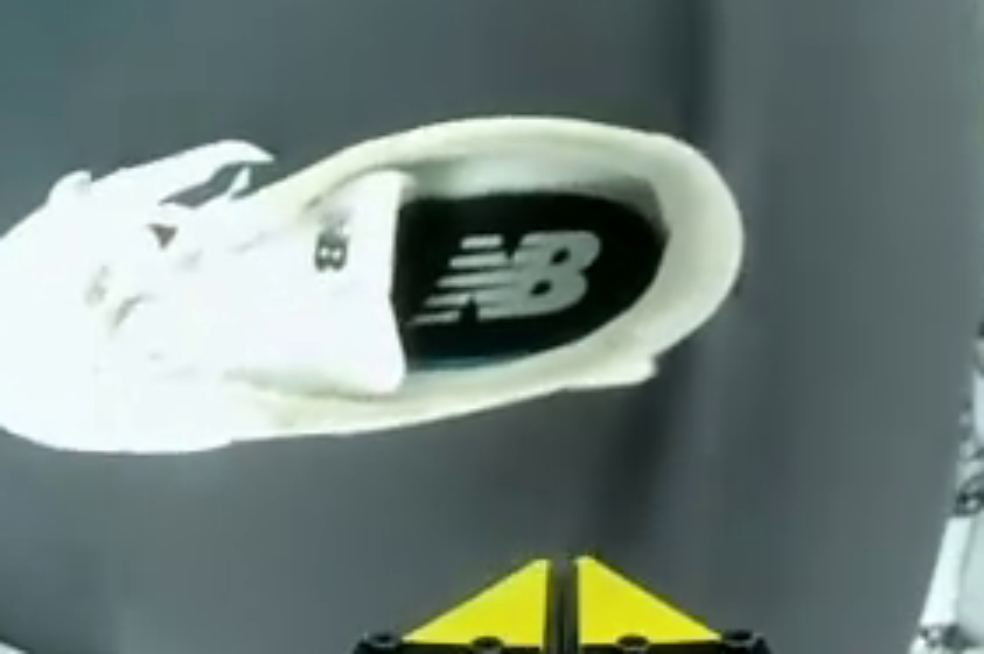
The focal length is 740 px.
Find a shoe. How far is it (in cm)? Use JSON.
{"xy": [320, 292], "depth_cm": 17.2}
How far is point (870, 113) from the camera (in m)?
0.29
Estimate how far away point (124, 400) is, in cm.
19.0
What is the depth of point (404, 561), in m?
0.27
